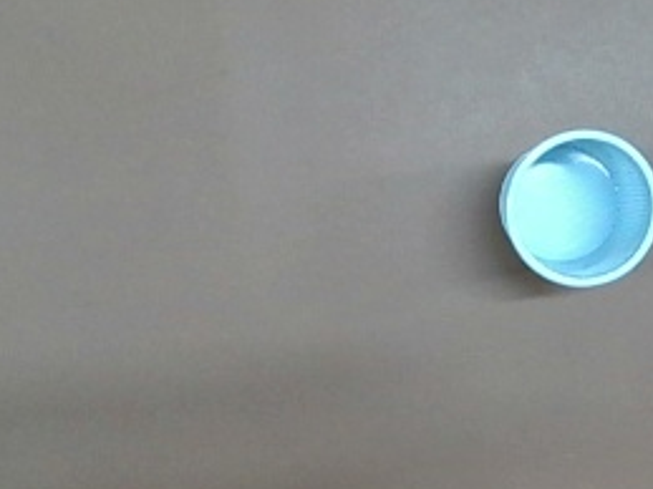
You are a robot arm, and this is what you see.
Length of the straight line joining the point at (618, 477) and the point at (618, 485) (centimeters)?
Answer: 0.6 centimetres
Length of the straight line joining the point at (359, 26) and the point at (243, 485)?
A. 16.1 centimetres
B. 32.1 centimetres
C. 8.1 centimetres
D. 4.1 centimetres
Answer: B.
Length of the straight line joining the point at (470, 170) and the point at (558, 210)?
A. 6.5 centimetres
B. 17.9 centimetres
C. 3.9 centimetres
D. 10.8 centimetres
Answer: A.
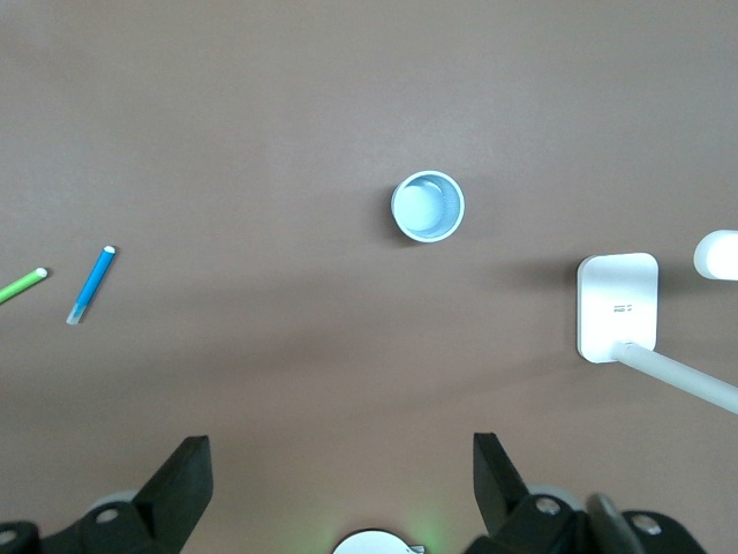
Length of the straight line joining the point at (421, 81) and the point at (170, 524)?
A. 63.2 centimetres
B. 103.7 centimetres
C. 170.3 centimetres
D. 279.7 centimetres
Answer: A.
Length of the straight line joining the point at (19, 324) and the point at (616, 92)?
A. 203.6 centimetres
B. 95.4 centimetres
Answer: B.
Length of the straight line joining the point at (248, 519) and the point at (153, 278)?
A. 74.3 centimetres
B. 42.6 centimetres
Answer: B.
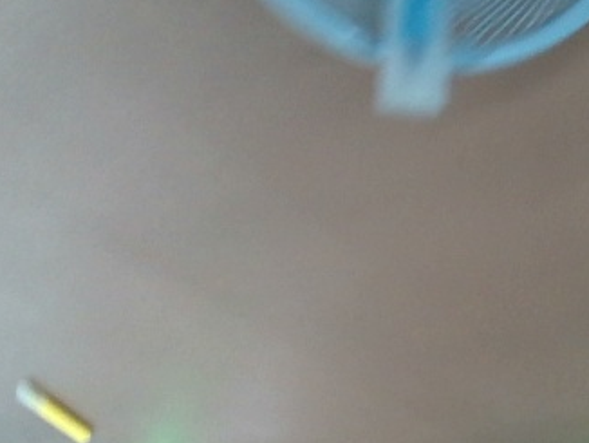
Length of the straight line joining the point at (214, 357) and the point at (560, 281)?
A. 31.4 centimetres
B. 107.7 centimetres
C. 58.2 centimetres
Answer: A.
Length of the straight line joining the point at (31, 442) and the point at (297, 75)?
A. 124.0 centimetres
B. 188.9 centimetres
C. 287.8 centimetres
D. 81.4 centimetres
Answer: D.
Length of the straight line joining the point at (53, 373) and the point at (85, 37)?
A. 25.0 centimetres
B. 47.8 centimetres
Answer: B.
